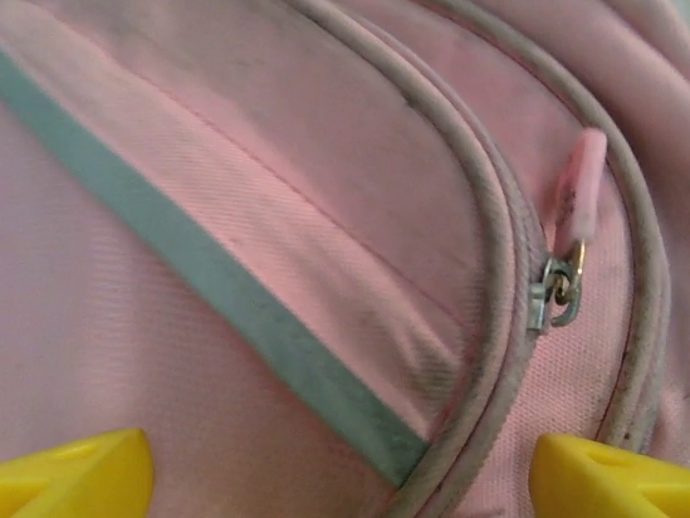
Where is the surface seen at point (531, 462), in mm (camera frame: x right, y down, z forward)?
(35, 38, 92)

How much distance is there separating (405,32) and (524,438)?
95 mm

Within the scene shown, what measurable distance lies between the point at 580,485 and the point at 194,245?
0.283 ft

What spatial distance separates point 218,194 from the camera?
11.0 centimetres

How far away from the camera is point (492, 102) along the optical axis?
113 mm

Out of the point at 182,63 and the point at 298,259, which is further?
the point at 182,63

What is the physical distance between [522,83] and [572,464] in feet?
0.264

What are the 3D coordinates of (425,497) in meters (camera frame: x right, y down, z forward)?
(0.014, 0.042, 0.086)

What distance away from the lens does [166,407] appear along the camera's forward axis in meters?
0.106

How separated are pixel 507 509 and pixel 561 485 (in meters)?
0.013

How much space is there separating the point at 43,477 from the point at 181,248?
5.3 cm

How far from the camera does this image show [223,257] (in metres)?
0.105

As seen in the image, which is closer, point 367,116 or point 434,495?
point 434,495

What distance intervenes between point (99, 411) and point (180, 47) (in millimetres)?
92

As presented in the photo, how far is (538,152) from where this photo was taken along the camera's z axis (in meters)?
0.110

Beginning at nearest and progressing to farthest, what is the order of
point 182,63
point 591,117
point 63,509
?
point 63,509, point 591,117, point 182,63

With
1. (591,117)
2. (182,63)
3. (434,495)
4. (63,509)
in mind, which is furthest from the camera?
(182,63)

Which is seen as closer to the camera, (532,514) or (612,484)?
(612,484)

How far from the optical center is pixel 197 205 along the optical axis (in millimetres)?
110

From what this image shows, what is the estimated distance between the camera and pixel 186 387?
0.350 ft

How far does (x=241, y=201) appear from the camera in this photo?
0.358 feet

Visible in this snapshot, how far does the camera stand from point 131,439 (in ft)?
0.281

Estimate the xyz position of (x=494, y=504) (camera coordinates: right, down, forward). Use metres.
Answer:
(0.028, 0.046, 0.090)
